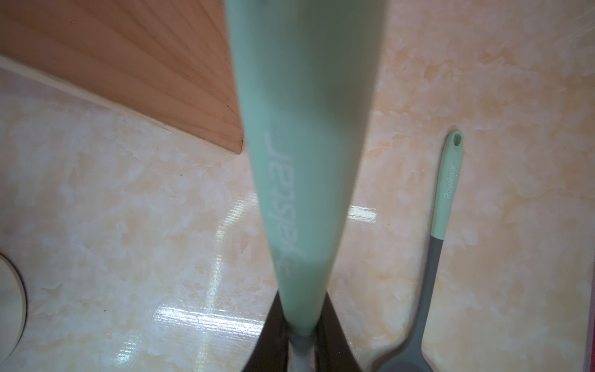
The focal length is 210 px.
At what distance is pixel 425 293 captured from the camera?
218mm

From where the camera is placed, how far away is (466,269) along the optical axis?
225 millimetres

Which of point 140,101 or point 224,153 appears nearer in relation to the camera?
point 140,101

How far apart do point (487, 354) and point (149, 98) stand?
14.39 inches

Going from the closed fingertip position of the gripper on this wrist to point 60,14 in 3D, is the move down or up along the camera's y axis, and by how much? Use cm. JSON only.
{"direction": "up", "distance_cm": 9.7}

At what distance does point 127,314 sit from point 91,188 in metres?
0.144

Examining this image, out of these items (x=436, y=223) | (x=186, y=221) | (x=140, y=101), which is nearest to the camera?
(x=140, y=101)

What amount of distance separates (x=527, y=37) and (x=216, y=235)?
0.408 meters

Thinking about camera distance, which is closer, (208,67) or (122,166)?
(208,67)

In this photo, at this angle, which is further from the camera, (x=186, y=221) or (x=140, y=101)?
(x=186, y=221)

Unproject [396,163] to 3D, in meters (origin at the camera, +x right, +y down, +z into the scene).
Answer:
(0.110, -0.016, 0.233)

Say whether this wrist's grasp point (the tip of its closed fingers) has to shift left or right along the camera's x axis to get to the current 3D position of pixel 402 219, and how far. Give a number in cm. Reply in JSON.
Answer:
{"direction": "right", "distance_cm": 11.4}

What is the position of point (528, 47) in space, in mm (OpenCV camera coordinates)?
(257, -137, 232)

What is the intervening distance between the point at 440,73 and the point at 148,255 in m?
0.387

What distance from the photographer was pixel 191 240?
9.47 inches

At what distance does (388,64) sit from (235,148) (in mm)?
194

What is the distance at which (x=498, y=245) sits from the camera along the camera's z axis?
22.5 centimetres

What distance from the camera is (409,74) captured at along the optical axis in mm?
237

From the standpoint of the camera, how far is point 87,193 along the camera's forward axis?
0.813ft

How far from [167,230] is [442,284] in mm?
313

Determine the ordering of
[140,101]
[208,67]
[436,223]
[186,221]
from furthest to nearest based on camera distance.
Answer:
1. [186,221]
2. [436,223]
3. [208,67]
4. [140,101]

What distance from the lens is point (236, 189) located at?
0.240 m

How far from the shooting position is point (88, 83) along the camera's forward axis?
7.4cm

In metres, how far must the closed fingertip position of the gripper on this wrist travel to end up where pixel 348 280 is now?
0.155

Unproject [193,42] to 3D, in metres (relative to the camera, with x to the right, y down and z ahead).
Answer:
(-0.063, -0.076, 0.124)

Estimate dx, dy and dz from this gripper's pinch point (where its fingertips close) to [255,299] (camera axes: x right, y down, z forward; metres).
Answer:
(-0.049, 0.076, 0.138)

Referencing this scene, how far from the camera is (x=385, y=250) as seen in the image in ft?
0.756
